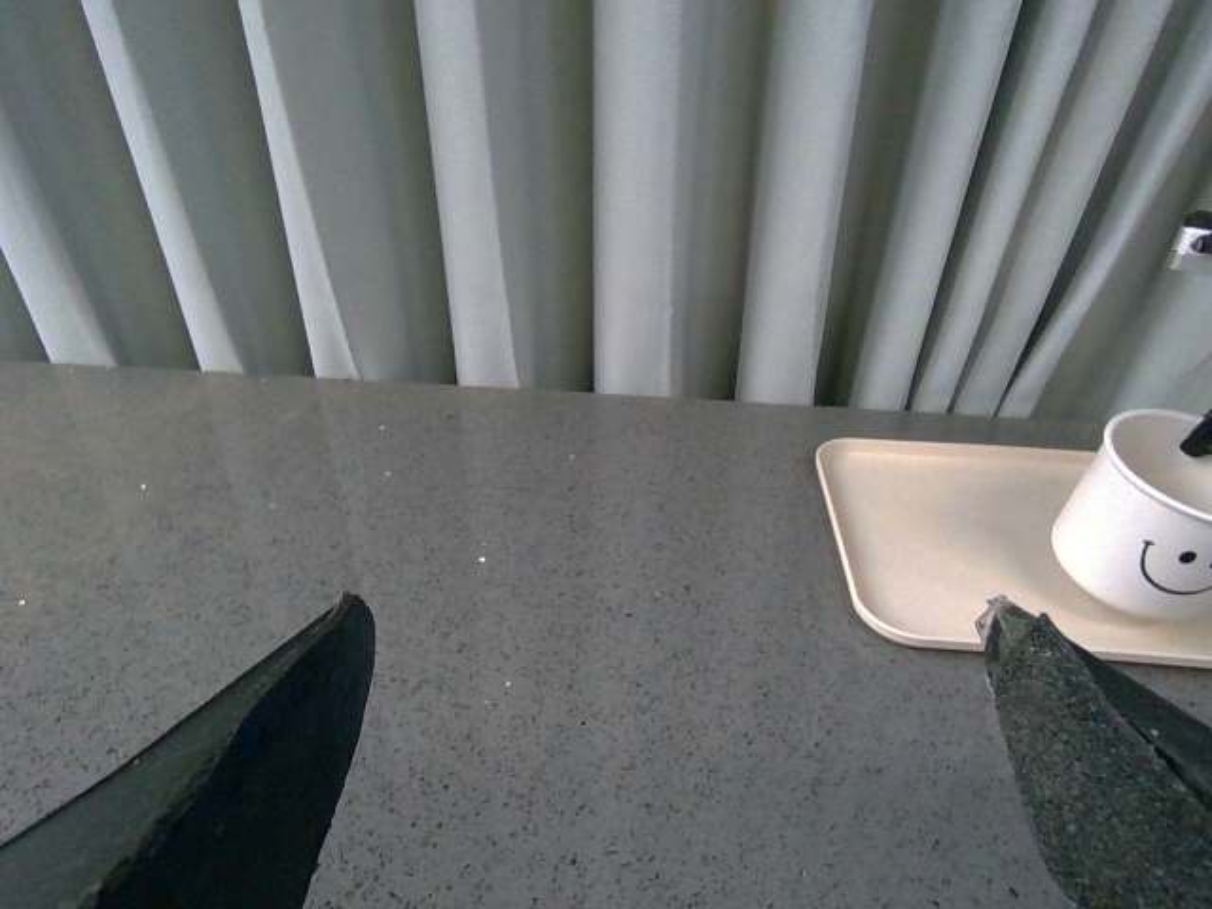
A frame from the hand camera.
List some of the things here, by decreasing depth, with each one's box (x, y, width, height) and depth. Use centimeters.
- beige tray: [816, 439, 396, 228], 52.4 cm
- white smiley mug: [1051, 409, 161, 212], 39.2 cm

